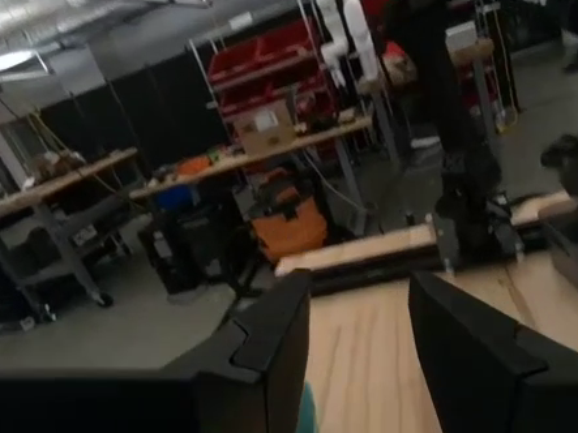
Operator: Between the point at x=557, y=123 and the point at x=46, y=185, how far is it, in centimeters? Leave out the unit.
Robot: 425.4
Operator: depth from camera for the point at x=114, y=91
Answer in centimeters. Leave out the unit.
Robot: 477.9
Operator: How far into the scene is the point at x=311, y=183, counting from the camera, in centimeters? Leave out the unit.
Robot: 296.7
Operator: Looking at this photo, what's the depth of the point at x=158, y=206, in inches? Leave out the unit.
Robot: 134.5
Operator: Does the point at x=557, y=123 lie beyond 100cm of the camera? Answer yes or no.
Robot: Yes.
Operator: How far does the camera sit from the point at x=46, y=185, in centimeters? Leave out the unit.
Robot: 358.4
